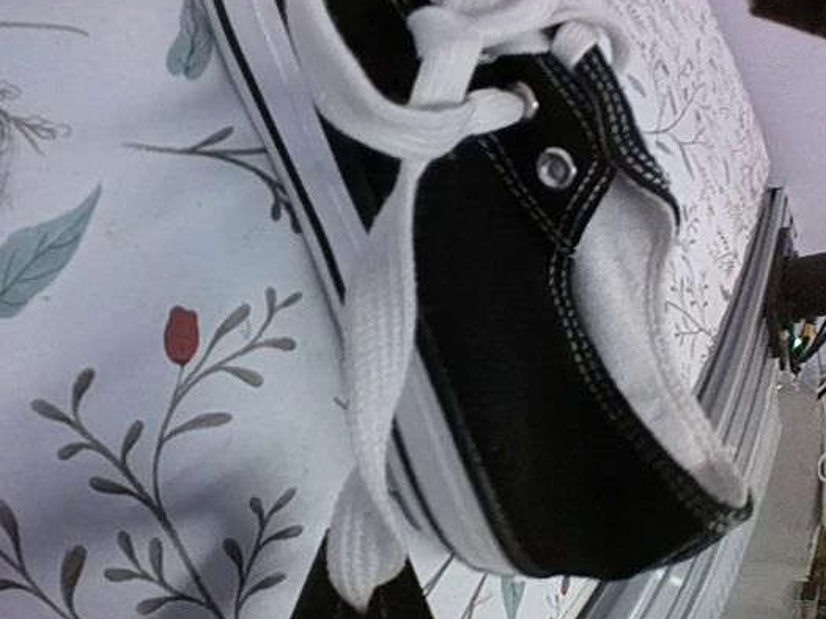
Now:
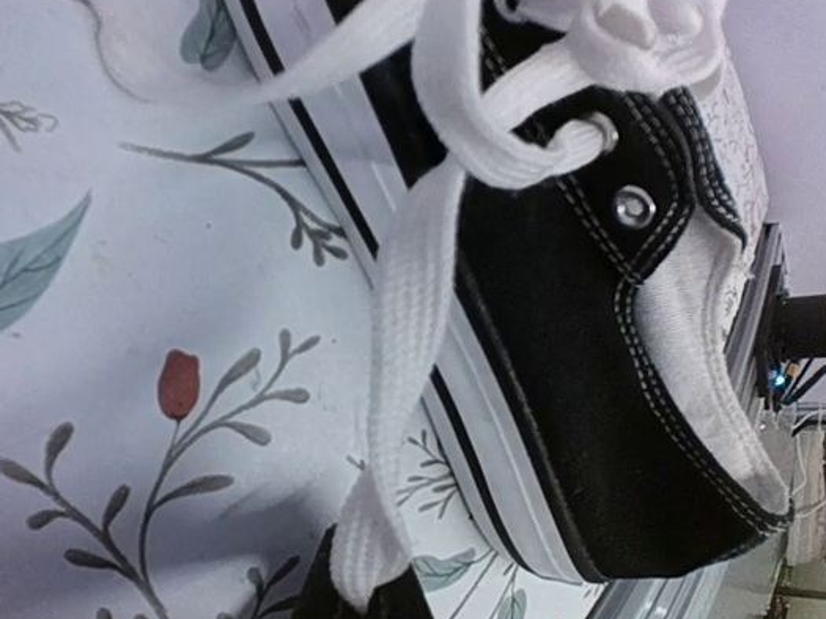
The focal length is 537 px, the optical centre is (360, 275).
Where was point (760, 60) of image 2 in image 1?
[748, 27]
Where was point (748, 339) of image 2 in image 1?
[755, 302]
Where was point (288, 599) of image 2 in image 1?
[288, 530]
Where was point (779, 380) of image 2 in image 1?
[796, 342]
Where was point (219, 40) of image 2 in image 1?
[199, 53]
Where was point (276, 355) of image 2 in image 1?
[263, 309]
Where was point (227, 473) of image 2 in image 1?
[226, 410]
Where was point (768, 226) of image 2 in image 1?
[773, 190]
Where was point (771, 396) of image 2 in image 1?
[787, 356]
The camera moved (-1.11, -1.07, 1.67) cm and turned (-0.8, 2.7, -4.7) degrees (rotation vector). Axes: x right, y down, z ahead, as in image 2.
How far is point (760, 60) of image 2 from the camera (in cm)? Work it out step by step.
Match in image 1: (748, 27)
Lens distortion: too large to triangulate
Depth by eye ~ 48.5 cm
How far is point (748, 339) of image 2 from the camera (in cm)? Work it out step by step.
Match in image 1: (755, 302)
Lens distortion: too large to triangulate
Depth by eye ~ 35.8 cm
